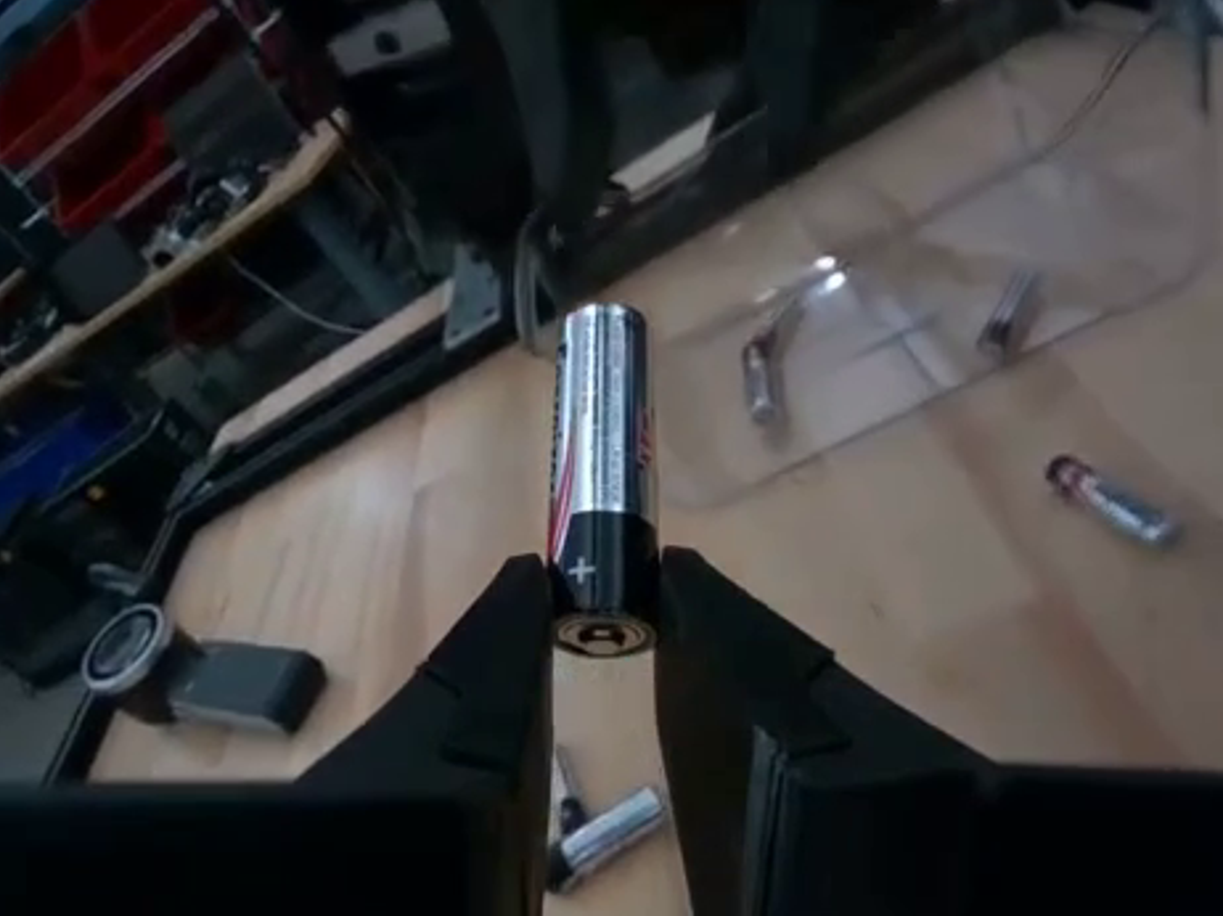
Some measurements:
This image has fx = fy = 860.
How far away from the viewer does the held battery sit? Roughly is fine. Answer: approx. 11 centimetres
